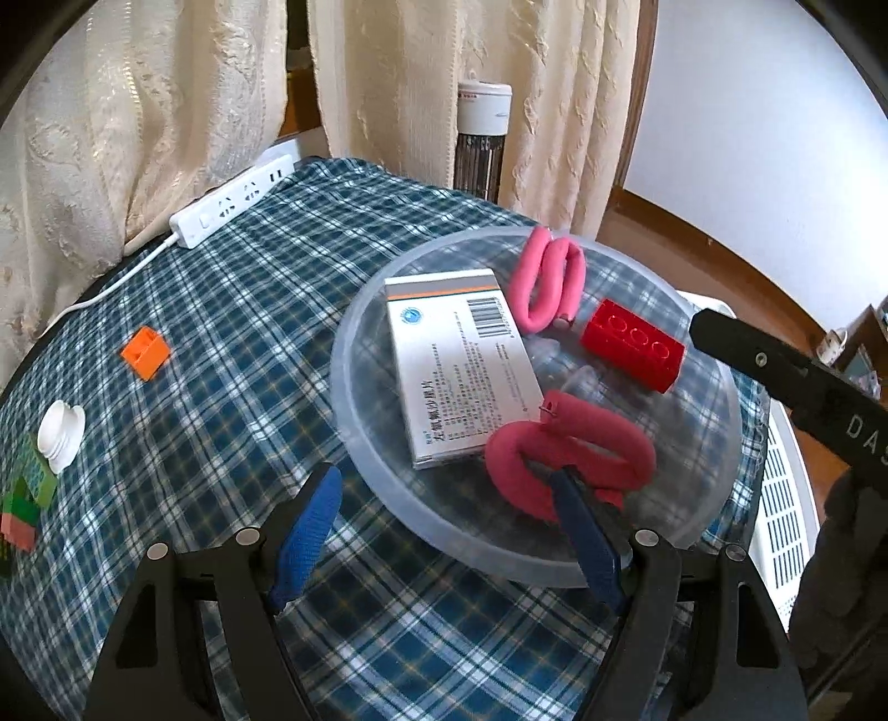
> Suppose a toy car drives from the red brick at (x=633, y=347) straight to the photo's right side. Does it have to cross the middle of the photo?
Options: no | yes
no
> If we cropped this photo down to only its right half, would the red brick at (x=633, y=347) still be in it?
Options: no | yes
yes
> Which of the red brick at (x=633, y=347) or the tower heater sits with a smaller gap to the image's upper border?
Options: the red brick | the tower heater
the tower heater
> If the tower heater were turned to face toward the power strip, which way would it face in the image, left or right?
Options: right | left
left
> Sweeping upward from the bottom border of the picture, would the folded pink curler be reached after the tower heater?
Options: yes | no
no
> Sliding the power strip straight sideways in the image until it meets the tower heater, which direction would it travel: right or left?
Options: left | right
right
